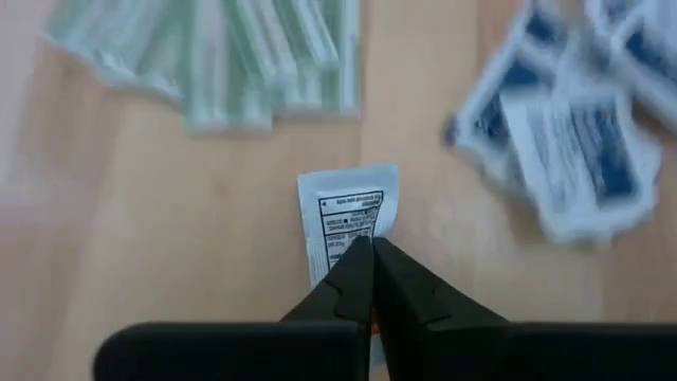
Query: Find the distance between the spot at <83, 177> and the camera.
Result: ~0.128 m.
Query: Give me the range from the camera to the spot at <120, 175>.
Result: ~0.128 m.
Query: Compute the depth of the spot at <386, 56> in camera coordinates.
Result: ~0.138 m.
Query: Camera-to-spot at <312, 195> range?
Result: ~0.121 m.
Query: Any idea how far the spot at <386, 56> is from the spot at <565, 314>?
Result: ~0.114 m.
